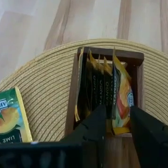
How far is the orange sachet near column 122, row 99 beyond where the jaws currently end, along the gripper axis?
0.027m
